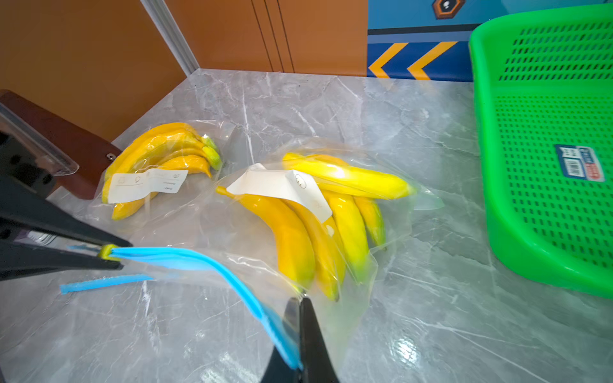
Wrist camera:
**Question:** Pixel (539, 139) is how far from the camera in meters? Answer in a sentence.
**Answer:** By my estimate, pixel (539, 139) is 0.297 metres from the camera.

**Question:** How long would a straight line from pixel (290, 255) to pixel (539, 139) be in meters? Answer in a sentence.
**Answer:** The Euclidean distance from pixel (290, 255) to pixel (539, 139) measures 0.373 metres.

**Question:** What is the depth value of pixel (422, 249) in meters? Answer in a sentence.
**Answer:** The depth of pixel (422, 249) is 0.256 metres.

**Question:** Which is nearest the camera out of pixel (388, 12) and pixel (327, 301)? Answer in a sentence.
**Answer:** Of pixel (327, 301) and pixel (388, 12), the one nearer the lens is pixel (327, 301).

**Question:** What's the range from the camera to pixel (355, 368) in meters? Answer in a sentence.
**Answer:** From the lens, pixel (355, 368) is about 0.210 metres away.

**Question:** pixel (290, 255) further than 0.1 metres from cam
Yes or no?
**Answer:** Yes.

**Question:** Pixel (355, 368) and pixel (327, 301): distance in meters? Answer in a sentence.
**Answer:** Going straight from pixel (355, 368) to pixel (327, 301) covers 0.060 metres.

